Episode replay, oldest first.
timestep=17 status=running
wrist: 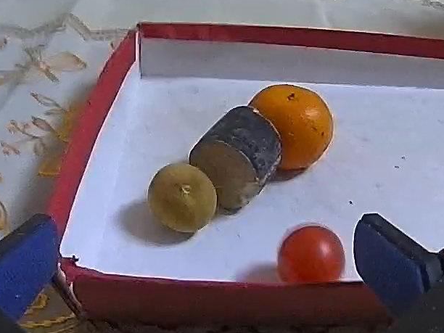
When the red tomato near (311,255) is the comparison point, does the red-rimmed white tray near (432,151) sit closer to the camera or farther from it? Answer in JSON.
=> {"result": "farther"}
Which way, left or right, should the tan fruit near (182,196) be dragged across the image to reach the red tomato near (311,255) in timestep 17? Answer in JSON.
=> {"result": "right"}
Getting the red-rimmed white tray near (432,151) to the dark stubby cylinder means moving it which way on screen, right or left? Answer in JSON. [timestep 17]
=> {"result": "left"}
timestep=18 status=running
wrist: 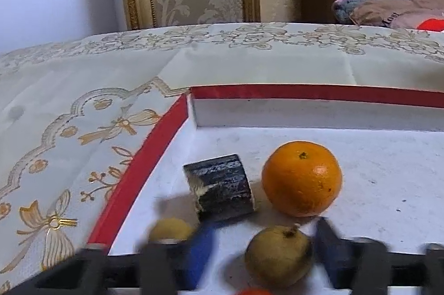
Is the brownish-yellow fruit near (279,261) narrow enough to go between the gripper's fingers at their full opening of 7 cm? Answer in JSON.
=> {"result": true}
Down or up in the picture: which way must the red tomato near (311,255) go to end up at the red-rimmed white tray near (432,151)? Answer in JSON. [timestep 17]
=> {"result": "up"}
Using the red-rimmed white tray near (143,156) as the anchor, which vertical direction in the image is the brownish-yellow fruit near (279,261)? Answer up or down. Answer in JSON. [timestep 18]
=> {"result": "down"}
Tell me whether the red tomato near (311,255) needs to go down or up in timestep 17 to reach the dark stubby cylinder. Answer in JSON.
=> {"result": "up"}
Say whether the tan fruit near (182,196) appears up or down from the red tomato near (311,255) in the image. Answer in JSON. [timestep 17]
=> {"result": "up"}
